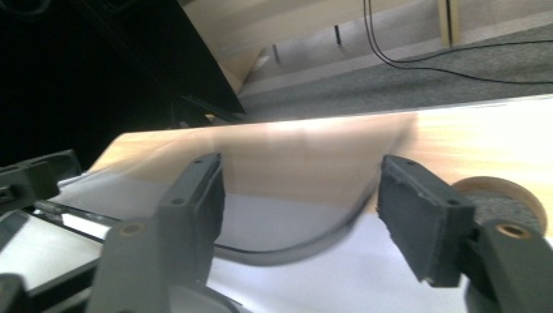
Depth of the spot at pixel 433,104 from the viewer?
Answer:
Around 1.03 meters.
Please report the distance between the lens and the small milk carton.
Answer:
I'd need a view that shows the small milk carton, and this one doesn't.
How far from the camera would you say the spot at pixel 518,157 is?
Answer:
Around 0.17 meters.
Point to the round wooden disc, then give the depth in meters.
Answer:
502,196, 0.17 meters
